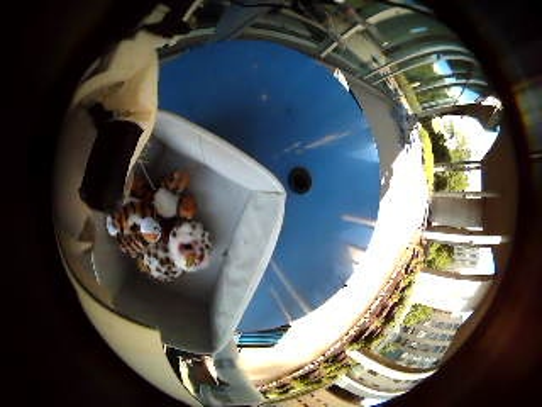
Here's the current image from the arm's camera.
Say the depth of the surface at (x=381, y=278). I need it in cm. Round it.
About 275 centimeters.
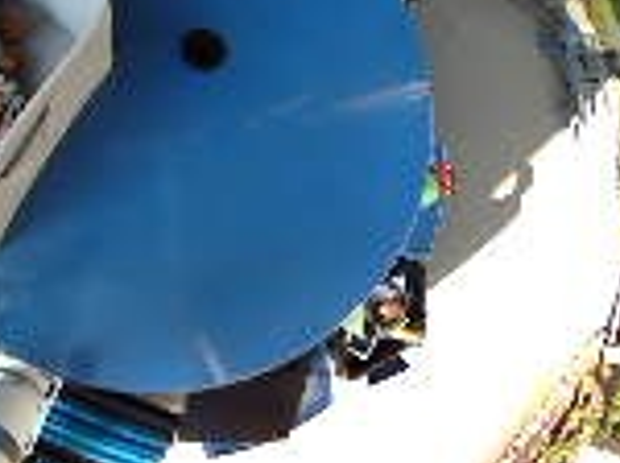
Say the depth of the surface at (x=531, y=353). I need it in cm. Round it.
About 355 centimeters.
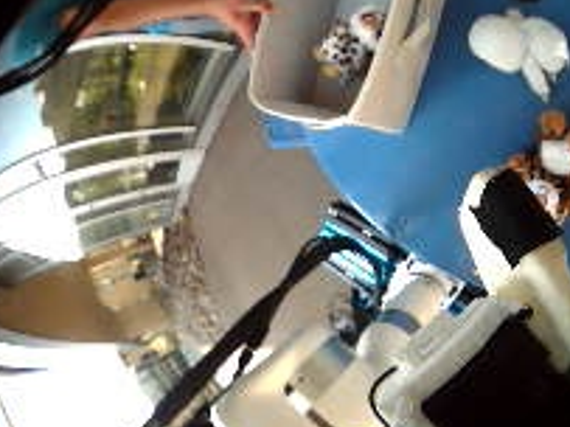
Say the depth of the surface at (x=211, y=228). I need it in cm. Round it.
About 340 centimeters.
